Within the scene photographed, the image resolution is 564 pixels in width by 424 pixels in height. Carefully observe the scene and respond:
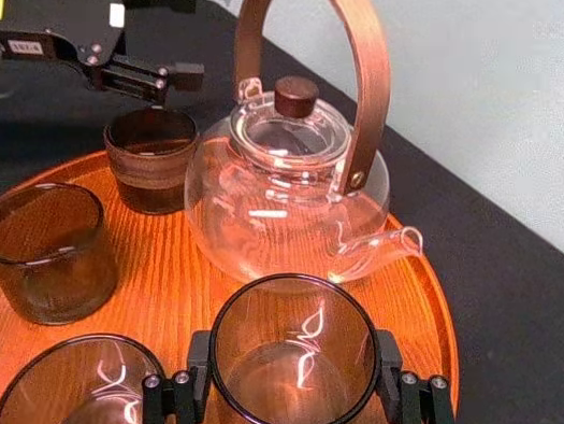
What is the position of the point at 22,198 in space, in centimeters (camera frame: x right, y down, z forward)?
(-15.9, -0.8, 25.6)

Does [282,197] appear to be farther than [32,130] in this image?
No

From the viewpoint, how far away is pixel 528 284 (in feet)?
1.037

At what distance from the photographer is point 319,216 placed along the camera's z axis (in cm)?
24.9

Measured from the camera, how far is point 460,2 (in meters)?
0.368

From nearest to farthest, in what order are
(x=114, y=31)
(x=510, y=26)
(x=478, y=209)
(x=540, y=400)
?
(x=540, y=400)
(x=114, y=31)
(x=510, y=26)
(x=478, y=209)

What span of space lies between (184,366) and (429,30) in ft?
1.193

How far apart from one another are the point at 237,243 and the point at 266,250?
1.9 cm

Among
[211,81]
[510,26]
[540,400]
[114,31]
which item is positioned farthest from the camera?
[211,81]

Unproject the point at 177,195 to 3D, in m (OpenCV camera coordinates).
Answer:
(-0.080, -0.013, 0.325)

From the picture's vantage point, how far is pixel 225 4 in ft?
2.435

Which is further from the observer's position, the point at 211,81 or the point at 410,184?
the point at 211,81

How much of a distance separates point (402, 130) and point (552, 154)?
0.161 metres

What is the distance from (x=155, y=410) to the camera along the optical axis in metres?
0.142

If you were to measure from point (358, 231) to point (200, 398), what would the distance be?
13.9cm

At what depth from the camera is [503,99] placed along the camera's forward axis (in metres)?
0.360

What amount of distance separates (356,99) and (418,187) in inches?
6.60

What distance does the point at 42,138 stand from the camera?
0.401 meters

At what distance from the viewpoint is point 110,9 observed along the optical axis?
0.286 m

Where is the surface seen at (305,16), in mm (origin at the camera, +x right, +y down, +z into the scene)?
(31, -256, 557)

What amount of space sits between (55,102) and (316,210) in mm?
353

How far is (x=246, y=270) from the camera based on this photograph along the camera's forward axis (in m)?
0.272

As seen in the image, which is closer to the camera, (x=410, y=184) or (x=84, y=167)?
(x=84, y=167)
